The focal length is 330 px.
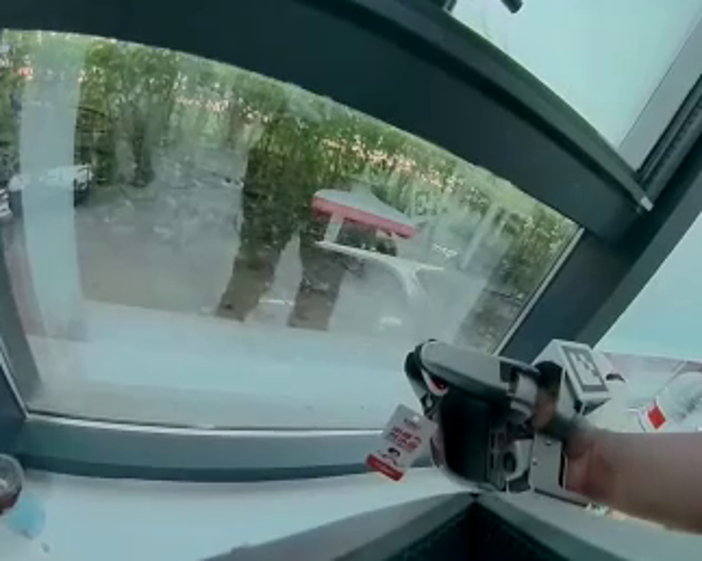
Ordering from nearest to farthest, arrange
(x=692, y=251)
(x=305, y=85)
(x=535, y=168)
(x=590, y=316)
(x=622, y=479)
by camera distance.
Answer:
(x=622, y=479)
(x=305, y=85)
(x=535, y=168)
(x=590, y=316)
(x=692, y=251)

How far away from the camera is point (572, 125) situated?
0.290 m

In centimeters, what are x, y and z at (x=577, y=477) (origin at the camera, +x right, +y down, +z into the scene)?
(17.9, 16.7, 19.7)

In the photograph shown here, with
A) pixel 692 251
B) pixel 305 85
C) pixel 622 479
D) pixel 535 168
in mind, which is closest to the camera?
pixel 622 479

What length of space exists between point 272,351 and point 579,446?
47.4 centimetres

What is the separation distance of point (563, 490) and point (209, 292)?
493mm

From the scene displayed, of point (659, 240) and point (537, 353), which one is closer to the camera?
point (659, 240)

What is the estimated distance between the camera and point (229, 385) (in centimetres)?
58.1

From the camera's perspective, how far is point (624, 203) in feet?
1.174

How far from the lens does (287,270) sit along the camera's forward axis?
0.484 m

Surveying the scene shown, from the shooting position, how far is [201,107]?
360 millimetres

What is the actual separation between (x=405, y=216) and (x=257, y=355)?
328mm

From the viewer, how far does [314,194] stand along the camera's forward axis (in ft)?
1.411

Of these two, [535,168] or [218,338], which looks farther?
[218,338]

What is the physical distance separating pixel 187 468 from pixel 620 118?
35.03 inches

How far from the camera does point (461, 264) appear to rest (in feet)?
1.671

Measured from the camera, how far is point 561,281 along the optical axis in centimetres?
48.8

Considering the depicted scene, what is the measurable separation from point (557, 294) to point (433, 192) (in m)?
0.290

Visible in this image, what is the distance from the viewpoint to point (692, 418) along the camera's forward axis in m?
0.640

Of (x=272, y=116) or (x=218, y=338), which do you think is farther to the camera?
(x=218, y=338)

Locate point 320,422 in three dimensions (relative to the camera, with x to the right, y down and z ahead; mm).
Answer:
(-75, 290, 661)

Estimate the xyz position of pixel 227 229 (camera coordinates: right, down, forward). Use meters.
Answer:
(-0.160, -0.066, 0.441)

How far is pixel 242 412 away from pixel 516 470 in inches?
21.30
